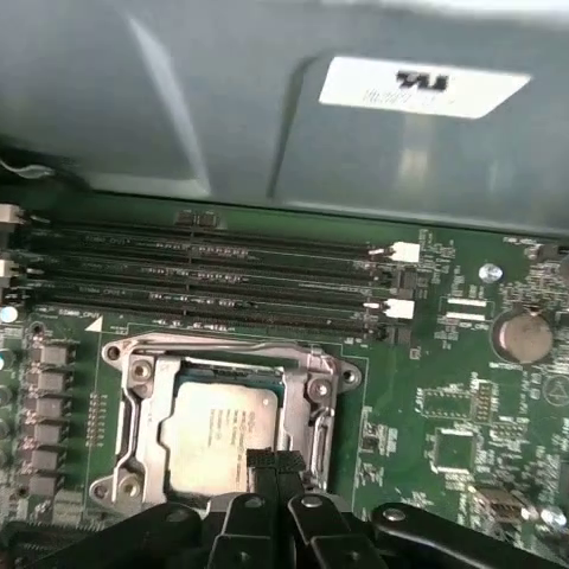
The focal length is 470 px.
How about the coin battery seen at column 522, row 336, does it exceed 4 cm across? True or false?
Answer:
False.
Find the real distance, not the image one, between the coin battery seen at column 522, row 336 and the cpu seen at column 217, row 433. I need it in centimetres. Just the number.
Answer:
12.6
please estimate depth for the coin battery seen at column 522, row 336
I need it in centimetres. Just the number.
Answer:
18.4
